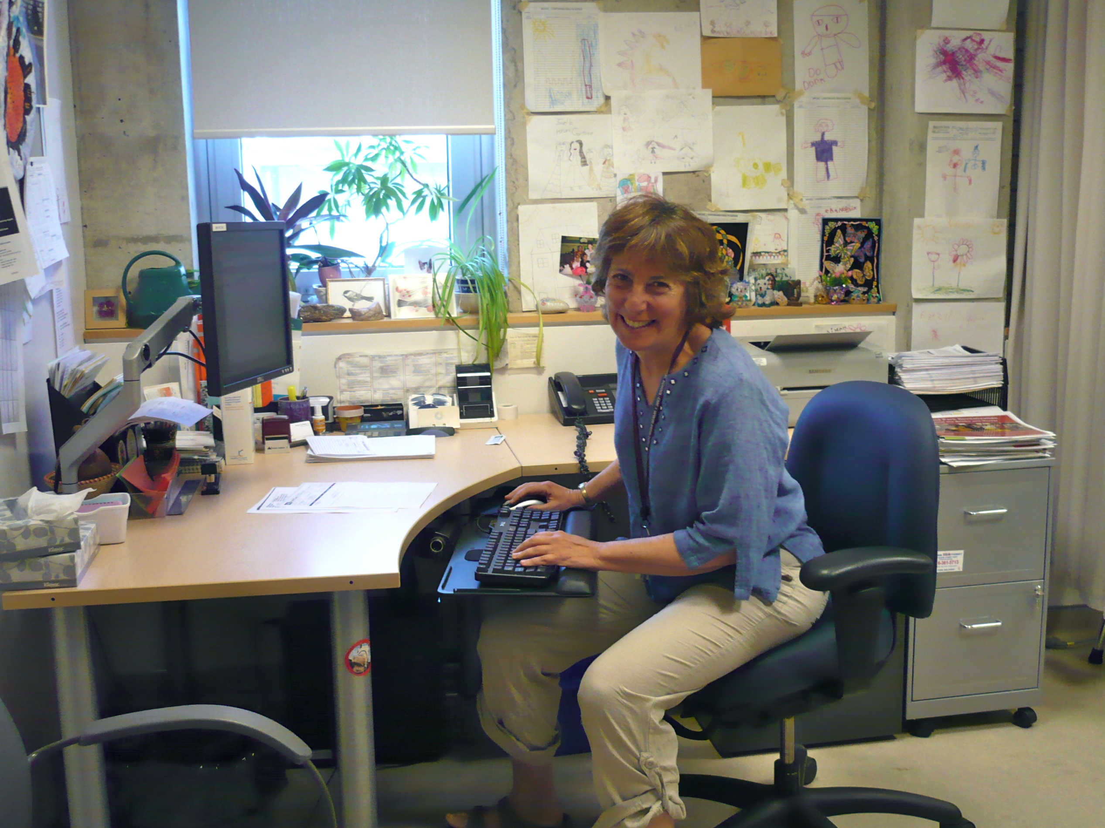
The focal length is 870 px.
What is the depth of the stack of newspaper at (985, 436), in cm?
225.0
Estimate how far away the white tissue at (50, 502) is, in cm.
143.8
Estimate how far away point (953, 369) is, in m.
2.541
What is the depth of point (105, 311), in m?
2.539
